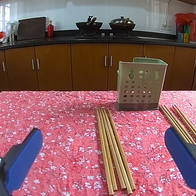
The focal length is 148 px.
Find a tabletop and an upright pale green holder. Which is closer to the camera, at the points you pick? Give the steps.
Tabletop: at (9, 124), depth ≈ 32.2 cm
Upright pale green holder: at (141, 85), depth ≈ 39.4 cm
Comparison: 32.2 < 39.4
Closer to the camera: tabletop
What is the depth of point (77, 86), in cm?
155.6
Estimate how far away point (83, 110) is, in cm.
42.1
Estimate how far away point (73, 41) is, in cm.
136.9
